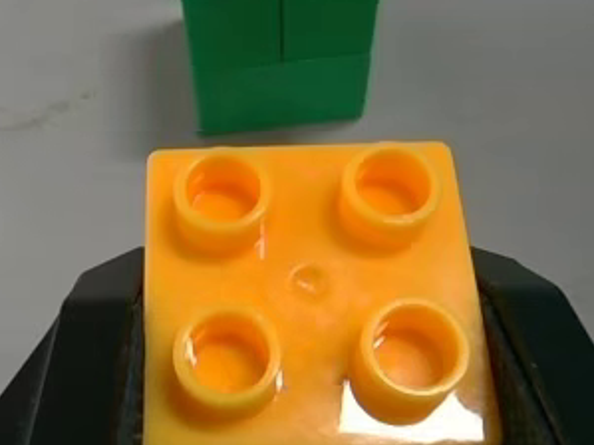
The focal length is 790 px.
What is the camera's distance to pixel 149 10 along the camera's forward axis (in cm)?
15.9

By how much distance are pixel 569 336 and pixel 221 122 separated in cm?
8.3

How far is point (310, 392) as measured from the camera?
75 millimetres

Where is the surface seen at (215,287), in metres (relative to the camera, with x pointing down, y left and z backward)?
(0.007, 0.008, -0.080)

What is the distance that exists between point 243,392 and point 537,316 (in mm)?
29

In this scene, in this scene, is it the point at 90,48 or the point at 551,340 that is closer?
the point at 551,340

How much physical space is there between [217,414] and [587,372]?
3.3 cm

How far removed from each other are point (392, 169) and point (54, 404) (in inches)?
1.75

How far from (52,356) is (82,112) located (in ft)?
0.279

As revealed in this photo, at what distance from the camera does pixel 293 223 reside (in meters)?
0.084

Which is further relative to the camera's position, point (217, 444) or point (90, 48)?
point (90, 48)

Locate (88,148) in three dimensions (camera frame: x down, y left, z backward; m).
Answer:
(-0.014, 0.038, -0.142)

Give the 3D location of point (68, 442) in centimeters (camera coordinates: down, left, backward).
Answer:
(1.8, 1.8, -6.1)

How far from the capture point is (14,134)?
143 millimetres

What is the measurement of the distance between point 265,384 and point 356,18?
7.3 centimetres

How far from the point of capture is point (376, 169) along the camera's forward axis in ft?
0.289

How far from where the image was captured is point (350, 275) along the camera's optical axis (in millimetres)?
81

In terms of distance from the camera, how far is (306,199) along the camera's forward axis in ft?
0.282

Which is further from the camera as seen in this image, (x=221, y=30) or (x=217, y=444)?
(x=221, y=30)

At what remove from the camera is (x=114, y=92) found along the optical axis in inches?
5.84

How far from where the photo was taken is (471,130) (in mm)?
145
